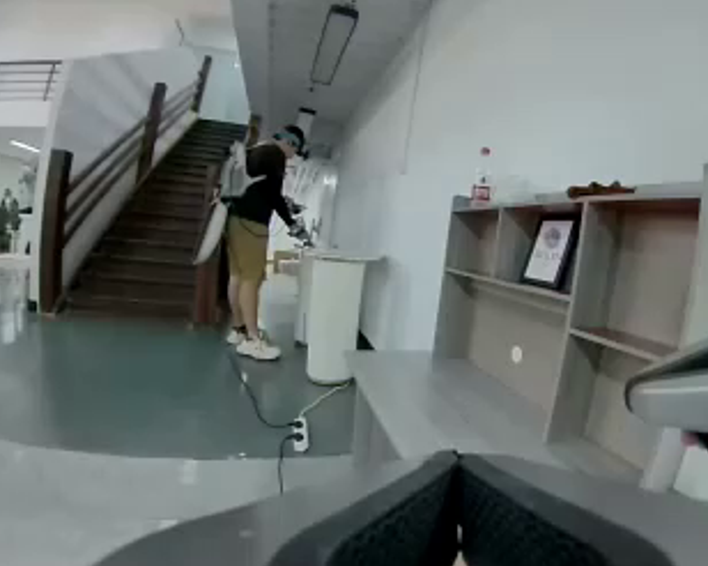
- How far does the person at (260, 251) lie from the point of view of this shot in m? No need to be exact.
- 2.4 m
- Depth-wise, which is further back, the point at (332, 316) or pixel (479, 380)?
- the point at (332, 316)
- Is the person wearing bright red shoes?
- No, the shoes are white.
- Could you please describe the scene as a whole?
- The scene is an interior space with pale walls, a green and light grey floor, and a dark staircase with railings on the left. A person in a dark top and tan shorts stands at a white counter, and a white power strip with cables lies on the floor. On the right is a grey desk with open shelves holding a framed item and a bottle, while dark gripper parts appear at the bottom edge.
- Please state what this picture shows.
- The picture shows an indoor area in which a person wearing a backpack stands at a white counter near a dark staircase, with a grey desk and shelving unit on the right.
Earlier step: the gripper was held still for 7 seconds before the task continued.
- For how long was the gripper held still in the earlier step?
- 7 seconds.
